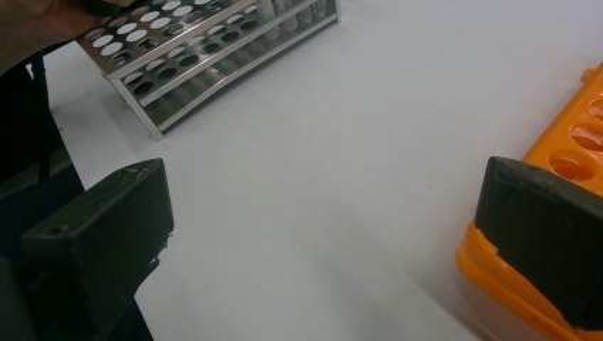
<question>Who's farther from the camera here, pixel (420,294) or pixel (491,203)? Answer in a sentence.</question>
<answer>Pixel (420,294) is further away.</answer>
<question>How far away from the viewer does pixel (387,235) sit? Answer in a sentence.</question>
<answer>The camera is 19.1 centimetres from pixel (387,235).</answer>
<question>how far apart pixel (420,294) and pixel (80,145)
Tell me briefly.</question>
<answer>Best guess: 32.9 centimetres.</answer>
